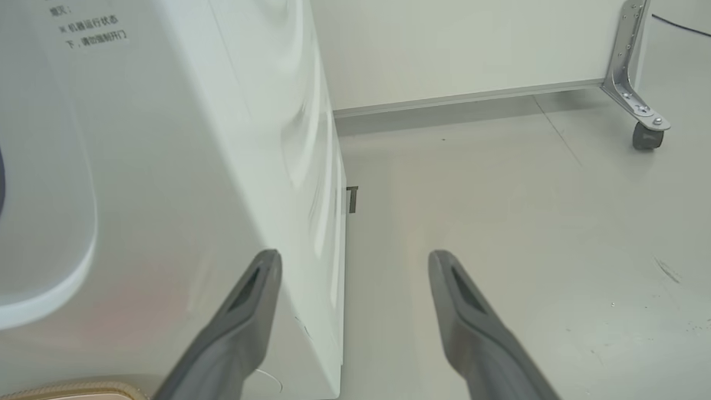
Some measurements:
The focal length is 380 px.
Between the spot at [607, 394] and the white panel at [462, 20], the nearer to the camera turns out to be the spot at [607, 394].
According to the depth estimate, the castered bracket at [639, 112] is 0.741 m from the camera.
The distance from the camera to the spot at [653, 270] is 0.524 m.
